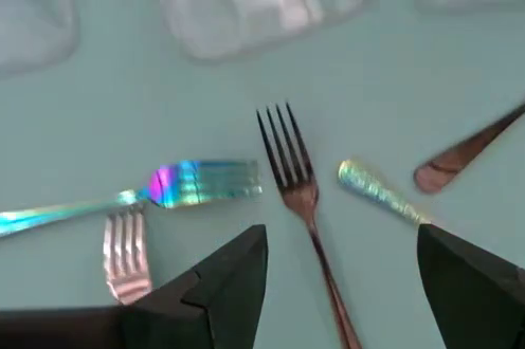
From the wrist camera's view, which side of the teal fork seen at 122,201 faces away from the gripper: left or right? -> left
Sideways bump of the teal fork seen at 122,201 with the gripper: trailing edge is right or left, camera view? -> right
